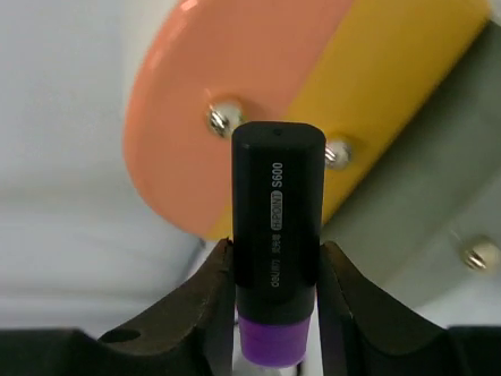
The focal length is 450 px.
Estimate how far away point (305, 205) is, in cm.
12.6
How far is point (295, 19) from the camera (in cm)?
21.3
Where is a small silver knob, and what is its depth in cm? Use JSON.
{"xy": [224, 116], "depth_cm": 22.9}
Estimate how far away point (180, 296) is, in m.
0.095
